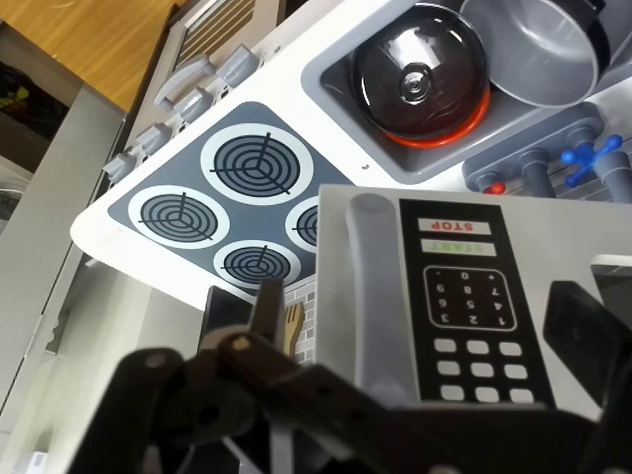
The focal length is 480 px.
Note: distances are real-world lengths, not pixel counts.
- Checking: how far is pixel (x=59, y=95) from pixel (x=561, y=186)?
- Approximately 1199 mm.
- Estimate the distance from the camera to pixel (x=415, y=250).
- Close to 175 mm.
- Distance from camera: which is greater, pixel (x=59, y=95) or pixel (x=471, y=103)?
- Looks like pixel (x=59, y=95).
